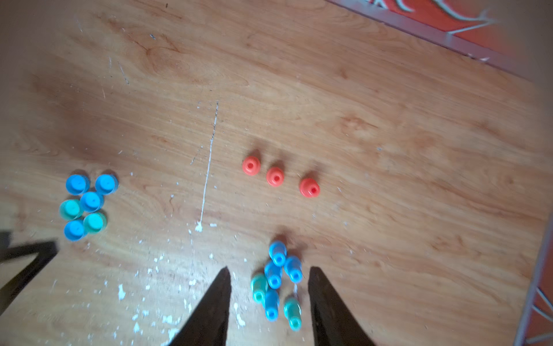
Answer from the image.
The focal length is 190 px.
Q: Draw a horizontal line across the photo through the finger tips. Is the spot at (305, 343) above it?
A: No.
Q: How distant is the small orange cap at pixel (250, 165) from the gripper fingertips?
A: 6.8 inches.
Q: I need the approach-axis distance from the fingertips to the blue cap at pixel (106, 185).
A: 6.7 inches.
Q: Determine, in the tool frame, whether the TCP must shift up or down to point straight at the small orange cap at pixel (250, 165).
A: Down.
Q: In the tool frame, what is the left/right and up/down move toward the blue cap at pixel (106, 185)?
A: Left by 9.2 inches and down by 2.1 inches.
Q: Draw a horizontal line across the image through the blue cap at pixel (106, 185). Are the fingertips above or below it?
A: Below.
